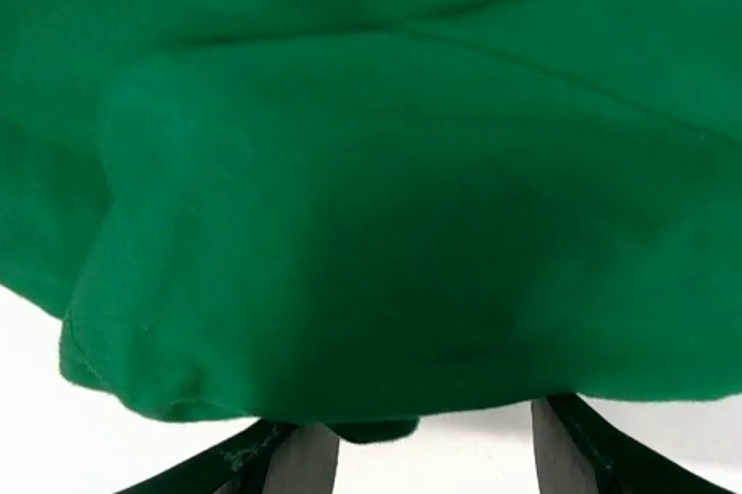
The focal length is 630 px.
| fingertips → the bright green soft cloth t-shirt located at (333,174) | 6.0 centimetres |
